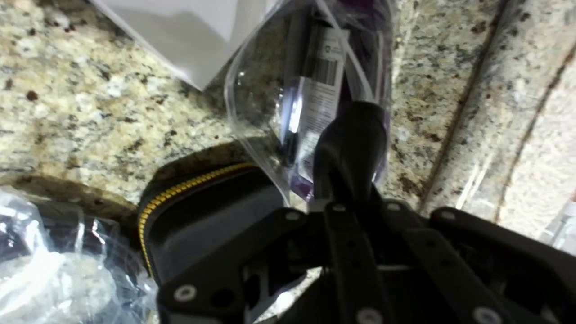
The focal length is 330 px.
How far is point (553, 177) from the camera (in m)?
0.415
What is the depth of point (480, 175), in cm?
28.3
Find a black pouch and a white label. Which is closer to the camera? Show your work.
Black pouch: at (203, 207), depth ≈ 21.1 cm
White label: at (326, 60), depth ≈ 24.8 cm
Comparison: 21.1 < 24.8
Closer to the camera: black pouch
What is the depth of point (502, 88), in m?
0.259
